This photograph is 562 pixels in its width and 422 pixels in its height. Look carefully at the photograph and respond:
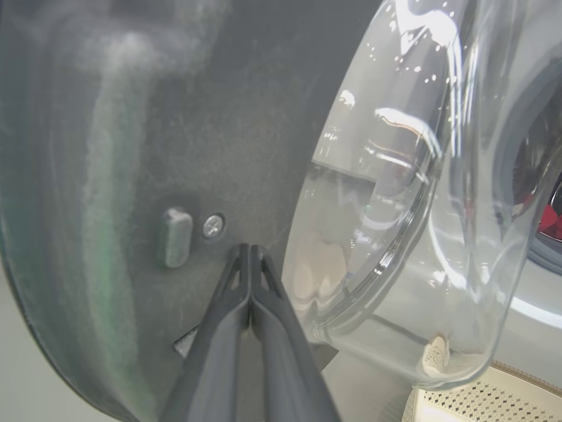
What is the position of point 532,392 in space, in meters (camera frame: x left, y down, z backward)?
(-0.376, 0.272, -0.440)

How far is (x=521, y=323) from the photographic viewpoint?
0.450 m

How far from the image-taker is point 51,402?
39.9 cm

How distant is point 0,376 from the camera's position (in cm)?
41.0

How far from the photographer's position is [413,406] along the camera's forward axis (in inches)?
18.26

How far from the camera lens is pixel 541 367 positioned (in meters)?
0.466

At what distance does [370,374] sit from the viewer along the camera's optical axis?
0.533 m

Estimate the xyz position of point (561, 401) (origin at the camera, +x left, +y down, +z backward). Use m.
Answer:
(-0.405, 0.274, -0.420)

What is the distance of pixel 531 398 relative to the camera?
1.455ft

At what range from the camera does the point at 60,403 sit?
1.317 feet

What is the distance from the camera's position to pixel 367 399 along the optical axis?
19.64 inches

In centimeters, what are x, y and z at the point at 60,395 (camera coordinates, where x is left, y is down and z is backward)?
(34.8, 29.5, -41.3)
